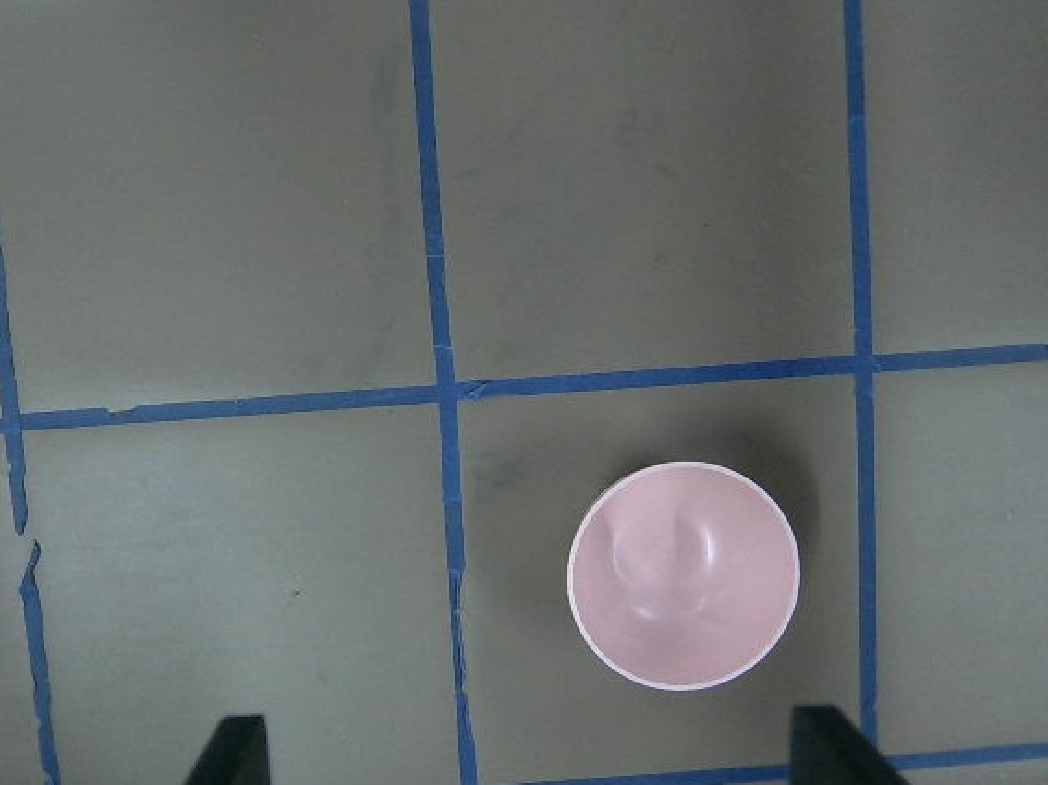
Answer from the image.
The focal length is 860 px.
Is the bowl's width under 8 cm? -> No.
the depth at the bowl? No need to be exact. Tell me briefly. -> Approximately 48 cm.
